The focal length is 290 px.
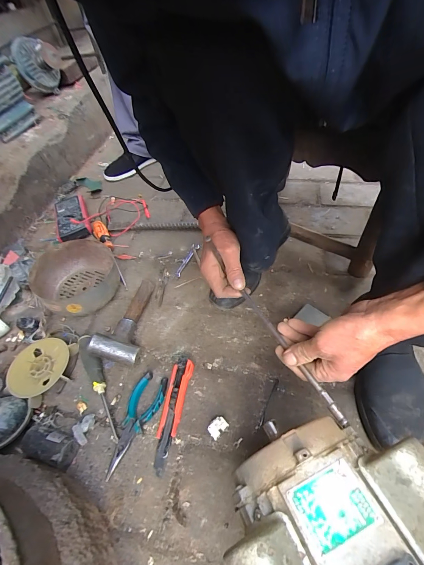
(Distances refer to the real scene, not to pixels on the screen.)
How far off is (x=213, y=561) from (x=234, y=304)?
39.1cm

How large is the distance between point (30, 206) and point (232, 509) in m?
0.907

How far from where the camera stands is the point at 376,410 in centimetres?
42.3

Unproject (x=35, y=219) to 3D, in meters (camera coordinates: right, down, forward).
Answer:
(-0.535, -0.189, 0.870)

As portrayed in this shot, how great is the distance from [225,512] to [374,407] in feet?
0.852

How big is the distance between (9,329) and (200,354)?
438 mm

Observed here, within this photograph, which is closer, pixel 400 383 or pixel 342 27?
pixel 342 27

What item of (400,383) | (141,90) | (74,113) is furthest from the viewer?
(74,113)

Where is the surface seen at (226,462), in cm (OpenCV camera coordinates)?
(2.1, 27.1, 43.2)

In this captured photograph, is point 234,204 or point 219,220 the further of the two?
point 219,220

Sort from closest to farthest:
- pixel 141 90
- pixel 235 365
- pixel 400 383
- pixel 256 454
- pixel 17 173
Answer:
pixel 256 454
pixel 141 90
pixel 400 383
pixel 235 365
pixel 17 173

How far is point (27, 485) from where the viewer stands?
1.225 feet

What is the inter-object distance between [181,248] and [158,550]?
1.878 feet

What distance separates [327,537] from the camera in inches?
9.56

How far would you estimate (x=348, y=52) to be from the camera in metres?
0.177

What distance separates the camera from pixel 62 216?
830 millimetres

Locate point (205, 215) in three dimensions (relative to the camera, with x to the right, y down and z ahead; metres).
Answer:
(-0.011, -0.112, 0.479)

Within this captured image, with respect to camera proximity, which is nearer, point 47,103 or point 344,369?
point 344,369

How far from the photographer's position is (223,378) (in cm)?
51.7

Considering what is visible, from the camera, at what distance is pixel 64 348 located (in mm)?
552

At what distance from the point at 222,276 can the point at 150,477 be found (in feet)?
1.057

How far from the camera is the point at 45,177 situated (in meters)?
0.907

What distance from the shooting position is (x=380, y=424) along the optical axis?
416 millimetres
